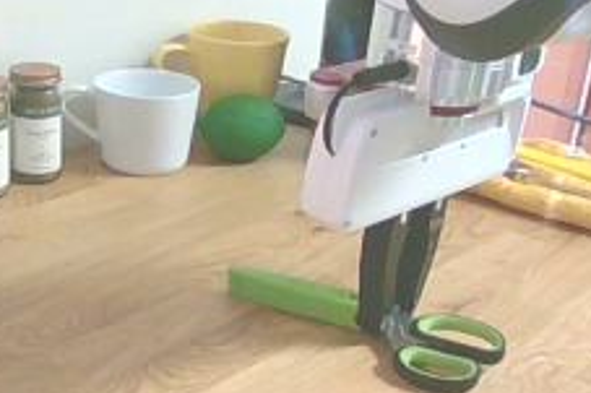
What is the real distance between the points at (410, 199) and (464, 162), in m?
0.059
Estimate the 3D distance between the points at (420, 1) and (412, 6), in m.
0.011
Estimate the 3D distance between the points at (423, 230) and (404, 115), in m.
0.113
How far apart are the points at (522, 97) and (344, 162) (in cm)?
17.7
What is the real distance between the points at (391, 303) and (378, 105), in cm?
16.3
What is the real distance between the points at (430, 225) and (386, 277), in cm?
4.8
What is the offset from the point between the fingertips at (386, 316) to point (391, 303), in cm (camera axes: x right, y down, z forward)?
-0.2, -1.1, -2.5
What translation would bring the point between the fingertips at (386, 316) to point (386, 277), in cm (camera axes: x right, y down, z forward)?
-0.9, -2.9, -3.7
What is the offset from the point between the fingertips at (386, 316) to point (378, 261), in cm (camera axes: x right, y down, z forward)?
-1.4, -4.0, -3.7
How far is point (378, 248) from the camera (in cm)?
67.1
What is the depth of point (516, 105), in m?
0.685
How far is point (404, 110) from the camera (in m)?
0.598
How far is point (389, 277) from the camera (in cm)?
67.5
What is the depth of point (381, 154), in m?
0.603
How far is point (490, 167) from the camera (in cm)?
69.8
